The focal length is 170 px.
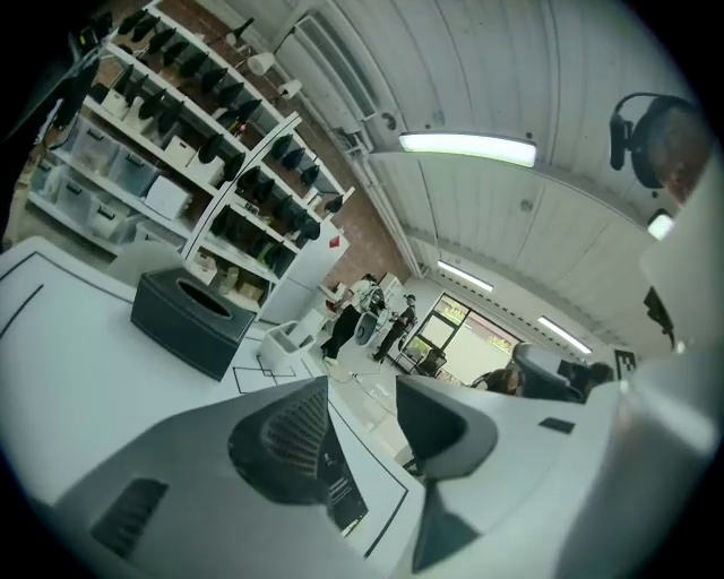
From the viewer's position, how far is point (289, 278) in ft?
6.775

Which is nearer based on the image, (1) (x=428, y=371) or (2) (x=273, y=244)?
(2) (x=273, y=244)

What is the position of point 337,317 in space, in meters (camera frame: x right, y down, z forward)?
(-0.397, 0.454, 2.826)

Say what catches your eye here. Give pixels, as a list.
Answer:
- phone (339, 499)

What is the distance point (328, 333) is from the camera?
11.367ft

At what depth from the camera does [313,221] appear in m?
1.879

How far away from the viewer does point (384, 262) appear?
169.31 inches

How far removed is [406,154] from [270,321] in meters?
2.865

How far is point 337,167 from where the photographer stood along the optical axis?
235.4cm

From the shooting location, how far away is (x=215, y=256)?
160.0 centimetres

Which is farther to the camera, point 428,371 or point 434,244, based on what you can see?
point 428,371

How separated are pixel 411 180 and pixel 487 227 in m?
1.401

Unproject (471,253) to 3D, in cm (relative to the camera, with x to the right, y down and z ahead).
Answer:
(207.9, -69.2, 287.1)

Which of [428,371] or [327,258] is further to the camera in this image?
[428,371]

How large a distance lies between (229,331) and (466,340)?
5106mm

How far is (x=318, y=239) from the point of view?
2060 millimetres

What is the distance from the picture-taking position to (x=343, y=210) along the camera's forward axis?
9.298 feet

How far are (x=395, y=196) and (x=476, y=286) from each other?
2.985 meters
